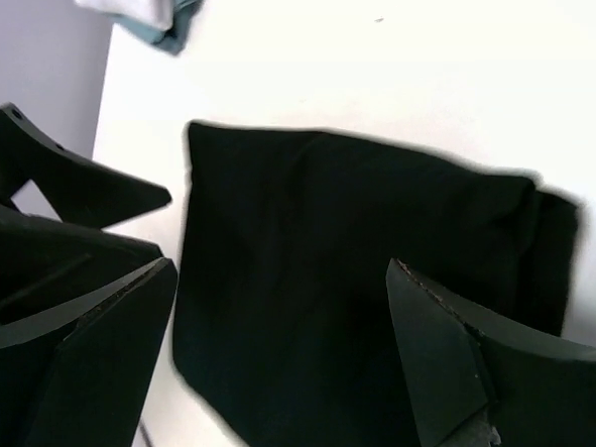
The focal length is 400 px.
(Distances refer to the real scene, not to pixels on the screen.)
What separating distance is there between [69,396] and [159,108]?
435 millimetres

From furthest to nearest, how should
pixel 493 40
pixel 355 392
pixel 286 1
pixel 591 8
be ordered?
1. pixel 286 1
2. pixel 355 392
3. pixel 493 40
4. pixel 591 8

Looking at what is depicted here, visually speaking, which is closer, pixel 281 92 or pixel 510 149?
pixel 510 149

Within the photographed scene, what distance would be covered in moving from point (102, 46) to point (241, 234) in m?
0.502

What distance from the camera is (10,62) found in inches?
22.71

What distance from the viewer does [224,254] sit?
338 mm

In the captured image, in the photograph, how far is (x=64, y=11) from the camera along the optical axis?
57.9cm

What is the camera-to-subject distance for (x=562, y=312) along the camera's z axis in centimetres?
16.4

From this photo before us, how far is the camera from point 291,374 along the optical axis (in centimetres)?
26.8

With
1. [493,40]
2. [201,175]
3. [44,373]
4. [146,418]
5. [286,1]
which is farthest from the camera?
[146,418]

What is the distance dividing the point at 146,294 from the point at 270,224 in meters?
0.175

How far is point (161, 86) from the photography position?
45.9 centimetres

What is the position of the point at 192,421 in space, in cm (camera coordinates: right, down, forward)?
(-11.3, 21.1, 41.9)

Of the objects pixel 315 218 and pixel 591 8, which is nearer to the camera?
pixel 591 8

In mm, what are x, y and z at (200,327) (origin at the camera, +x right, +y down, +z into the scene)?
(-89, 94, 359)

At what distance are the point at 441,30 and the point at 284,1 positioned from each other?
0.141 m

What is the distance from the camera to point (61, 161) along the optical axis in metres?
0.265

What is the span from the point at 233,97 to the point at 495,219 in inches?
9.87

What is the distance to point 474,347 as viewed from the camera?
0.078 meters

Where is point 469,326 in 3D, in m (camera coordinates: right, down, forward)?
(0.037, 0.022, 0.084)

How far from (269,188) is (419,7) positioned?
0.493ft

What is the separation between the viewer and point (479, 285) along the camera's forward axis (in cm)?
17.8
